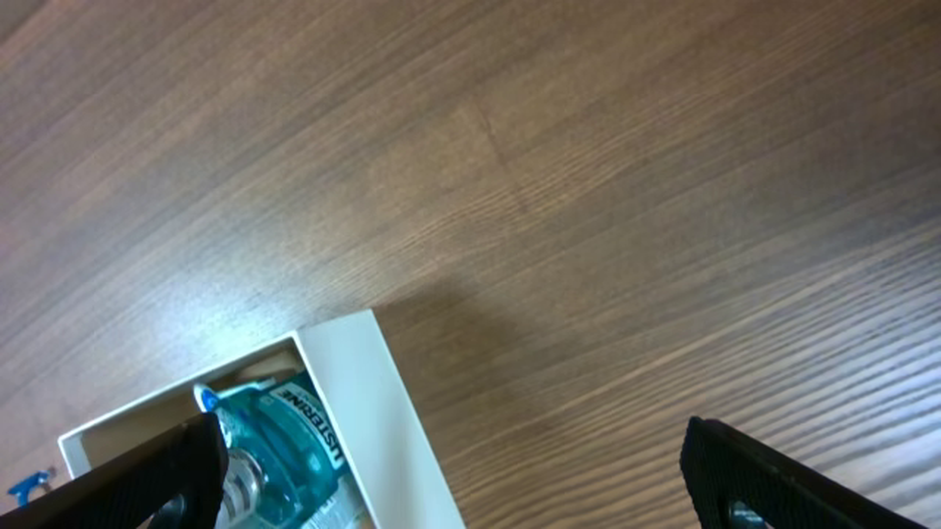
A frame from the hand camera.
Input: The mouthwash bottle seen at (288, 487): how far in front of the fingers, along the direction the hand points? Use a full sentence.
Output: For the fingertips to be even with the mouthwash bottle seen at (288, 487), the arm must advance 9.2 cm.
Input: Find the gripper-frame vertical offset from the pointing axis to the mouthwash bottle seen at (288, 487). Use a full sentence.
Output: The TCP, moving up or down in the tool frame to center on the mouthwash bottle seen at (288, 487), needs to go 12.3 cm down.
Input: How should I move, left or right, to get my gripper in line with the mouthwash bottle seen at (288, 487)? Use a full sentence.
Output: To center on the mouthwash bottle seen at (288, 487), the arm must translate left.
